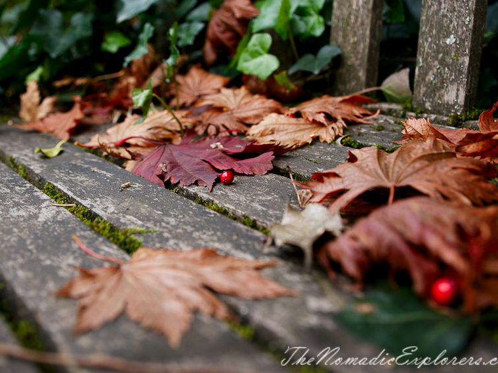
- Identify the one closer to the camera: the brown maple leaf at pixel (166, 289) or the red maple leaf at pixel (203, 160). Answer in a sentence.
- The brown maple leaf at pixel (166, 289) and the red maple leaf at pixel (203, 160) differ in depth, and the closer of them is the brown maple leaf.
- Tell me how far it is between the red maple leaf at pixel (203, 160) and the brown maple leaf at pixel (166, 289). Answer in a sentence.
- A string stretched from the red maple leaf at pixel (203, 160) to the brown maple leaf at pixel (166, 289) would measure 13.5 centimeters.
